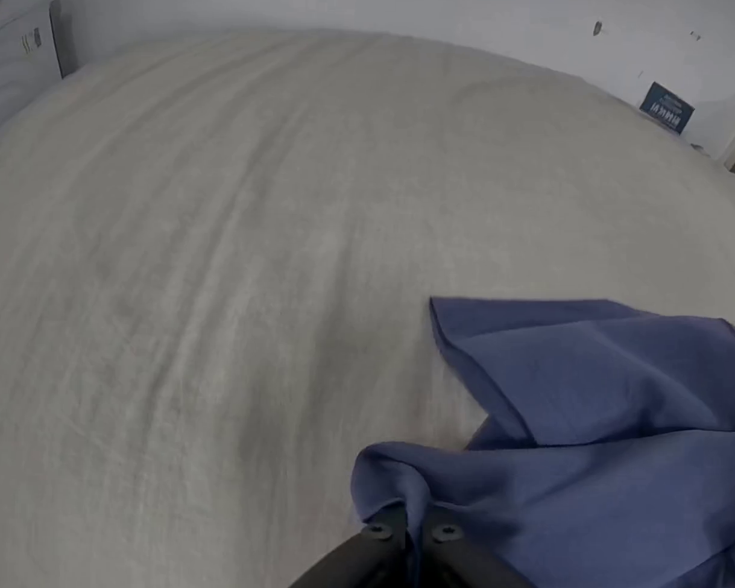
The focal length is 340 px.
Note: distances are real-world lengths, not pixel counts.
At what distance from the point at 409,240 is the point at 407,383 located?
0.288 feet

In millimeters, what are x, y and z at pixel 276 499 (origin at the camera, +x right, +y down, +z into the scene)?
(-37, 76, 112)

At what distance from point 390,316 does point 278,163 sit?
0.149 meters

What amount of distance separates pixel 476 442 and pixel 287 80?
16.35 inches

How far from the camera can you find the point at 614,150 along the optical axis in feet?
1.183

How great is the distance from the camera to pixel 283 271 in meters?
0.177

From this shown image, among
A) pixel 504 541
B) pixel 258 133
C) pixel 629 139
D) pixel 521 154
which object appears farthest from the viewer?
pixel 629 139

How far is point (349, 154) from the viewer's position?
0.248 m

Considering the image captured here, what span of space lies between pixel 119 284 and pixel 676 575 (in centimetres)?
33.9

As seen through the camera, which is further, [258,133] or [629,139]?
[629,139]

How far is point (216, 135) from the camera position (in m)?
0.262

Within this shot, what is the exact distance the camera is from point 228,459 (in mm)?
120

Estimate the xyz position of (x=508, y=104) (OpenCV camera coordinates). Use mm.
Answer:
(168, -252, 378)

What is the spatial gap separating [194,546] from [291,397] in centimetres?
7.5

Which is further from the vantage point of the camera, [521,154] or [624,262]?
[521,154]

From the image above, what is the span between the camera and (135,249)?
18.3cm

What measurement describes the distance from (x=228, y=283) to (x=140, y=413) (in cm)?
7.7

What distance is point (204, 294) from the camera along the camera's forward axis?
16.6cm

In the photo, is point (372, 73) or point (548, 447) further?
point (372, 73)

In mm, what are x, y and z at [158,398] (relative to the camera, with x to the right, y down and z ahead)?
(-96, 42, 132)

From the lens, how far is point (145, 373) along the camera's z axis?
0.138 m

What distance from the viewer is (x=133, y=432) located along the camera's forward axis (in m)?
0.122

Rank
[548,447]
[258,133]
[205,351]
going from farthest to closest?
[258,133]
[205,351]
[548,447]
